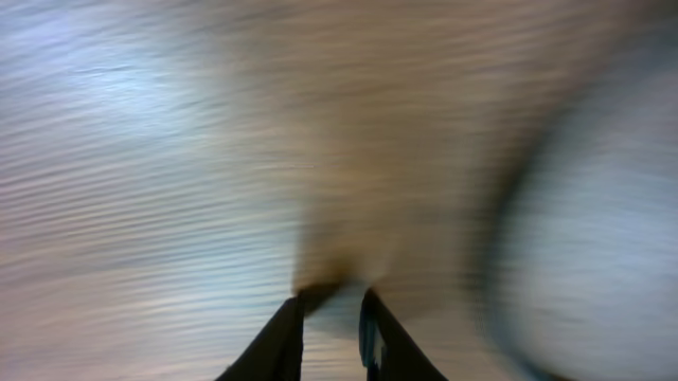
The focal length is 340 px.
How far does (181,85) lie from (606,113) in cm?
8.6

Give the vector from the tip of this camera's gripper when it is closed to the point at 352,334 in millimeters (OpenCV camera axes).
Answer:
(5, 8, 6)

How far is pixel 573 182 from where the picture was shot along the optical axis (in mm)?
73

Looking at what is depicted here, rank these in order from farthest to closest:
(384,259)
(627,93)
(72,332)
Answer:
(72,332)
(384,259)
(627,93)

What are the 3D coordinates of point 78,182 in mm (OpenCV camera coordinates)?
(-66, -2, 87)

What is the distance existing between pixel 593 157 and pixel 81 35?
0.358ft

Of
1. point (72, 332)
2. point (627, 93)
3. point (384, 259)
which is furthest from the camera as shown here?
point (72, 332)

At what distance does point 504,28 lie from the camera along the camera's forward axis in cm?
6.2

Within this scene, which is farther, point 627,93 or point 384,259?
point 384,259

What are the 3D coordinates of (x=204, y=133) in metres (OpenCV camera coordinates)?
(-0.029, -0.013, 0.077)

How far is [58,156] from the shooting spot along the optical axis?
0.275 ft

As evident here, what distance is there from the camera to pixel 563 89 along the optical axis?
0.215 feet

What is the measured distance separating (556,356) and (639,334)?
0.068ft

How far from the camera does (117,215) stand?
3.56 inches

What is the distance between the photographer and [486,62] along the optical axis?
0.213 feet

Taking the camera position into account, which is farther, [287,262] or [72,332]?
[72,332]

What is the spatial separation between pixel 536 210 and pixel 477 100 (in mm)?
30

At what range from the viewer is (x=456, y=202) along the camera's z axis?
78 mm

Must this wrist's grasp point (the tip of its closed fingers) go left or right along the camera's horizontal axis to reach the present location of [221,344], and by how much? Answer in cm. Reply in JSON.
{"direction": "left", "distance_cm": 3.6}

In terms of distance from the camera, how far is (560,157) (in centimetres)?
7.1

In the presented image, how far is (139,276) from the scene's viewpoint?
100mm

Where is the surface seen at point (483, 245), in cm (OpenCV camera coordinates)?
(3.6, 1.3, 8.3)

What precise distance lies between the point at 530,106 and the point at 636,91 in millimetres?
19

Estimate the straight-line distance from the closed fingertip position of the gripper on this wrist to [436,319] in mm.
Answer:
28

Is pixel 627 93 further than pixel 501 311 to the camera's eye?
No

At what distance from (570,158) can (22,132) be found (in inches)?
4.93

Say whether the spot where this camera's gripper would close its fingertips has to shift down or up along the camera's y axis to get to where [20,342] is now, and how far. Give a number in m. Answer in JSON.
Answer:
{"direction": "down", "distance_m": 0.019}
